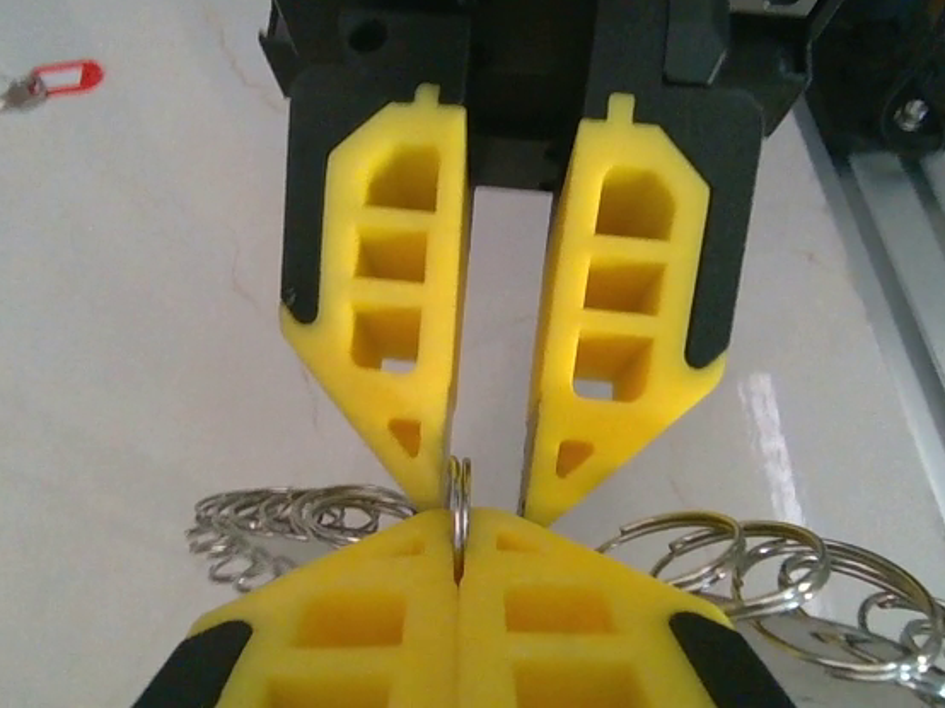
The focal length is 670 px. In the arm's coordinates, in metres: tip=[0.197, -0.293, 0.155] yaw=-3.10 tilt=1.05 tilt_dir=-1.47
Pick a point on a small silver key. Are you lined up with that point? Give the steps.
Small silver key: pixel (28, 92)
Spot straight below the gripper: (517, 660)
Offset right in the picture ~ -0.271 m
Offset up in the picture ~ 0.302 m
Picture right, in the arm's axes = (cos(yaw), sin(yaw)) = (cos(-3.10), sin(-3.10)) = (-0.999, -0.042)
Picture up, in the arm's axes = (-sin(yaw), cos(yaw)) = (0.042, -0.999)
Move = offset right * picture right + offset up * picture up = -0.271 * (-0.999, -0.042) + 0.302 * (0.042, -0.999) = (0.283, -0.290) m
Target = tip + move = (0.197, -0.293) + (0.283, -0.290) = (0.480, -0.583) m
Distance to move = sqrt(0.283**2 + (-0.290)**2) = 0.405 m
Lined up (within 0.02 m)? 0.405 >= 0.02, so no
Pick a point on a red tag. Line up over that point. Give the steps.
Red tag: pixel (65, 77)
Spot straight below the gripper: (517, 660)
Offset right in the picture ~ -0.252 m
Offset up in the picture ~ 0.314 m
Picture right, in the arm's axes = (cos(yaw), sin(yaw)) = (cos(-3.10), sin(-3.10)) = (-0.999, -0.042)
Picture up, in the arm's axes = (-sin(yaw), cos(yaw)) = (0.042, -0.999)
Move = offset right * picture right + offset up * picture up = -0.252 * (-0.999, -0.042) + 0.314 * (0.042, -0.999) = (0.265, -0.303) m
Target = tip + move = (0.197, -0.293) + (0.265, -0.303) = (0.462, -0.596) m
Distance to move = sqrt(0.265**2 + (-0.303)**2) = 0.403 m
Lined up to begin with (within 0.02 m)? 0.403 >= 0.02, so no
